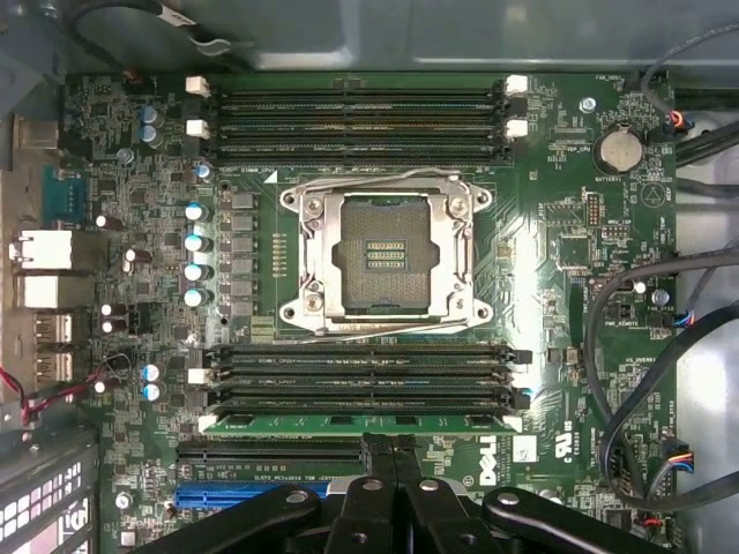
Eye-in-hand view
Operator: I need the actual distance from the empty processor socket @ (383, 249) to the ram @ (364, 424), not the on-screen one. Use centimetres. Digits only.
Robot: 8.2
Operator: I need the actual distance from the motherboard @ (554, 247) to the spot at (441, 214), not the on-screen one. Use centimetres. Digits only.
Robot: 5.9
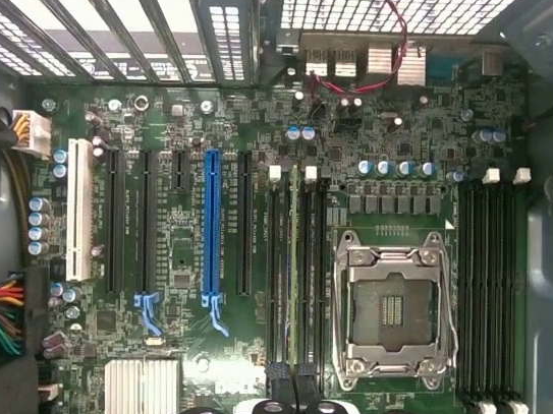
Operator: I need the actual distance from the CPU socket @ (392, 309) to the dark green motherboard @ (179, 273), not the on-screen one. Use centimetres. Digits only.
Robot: 13.8
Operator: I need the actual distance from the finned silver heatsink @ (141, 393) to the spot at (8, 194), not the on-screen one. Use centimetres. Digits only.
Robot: 14.6
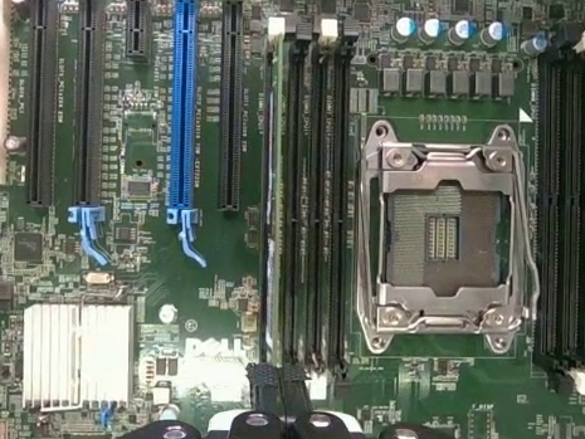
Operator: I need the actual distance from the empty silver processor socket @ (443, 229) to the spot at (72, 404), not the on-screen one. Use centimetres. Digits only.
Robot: 17.8
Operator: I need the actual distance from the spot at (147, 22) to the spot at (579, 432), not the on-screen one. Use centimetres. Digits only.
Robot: 26.7
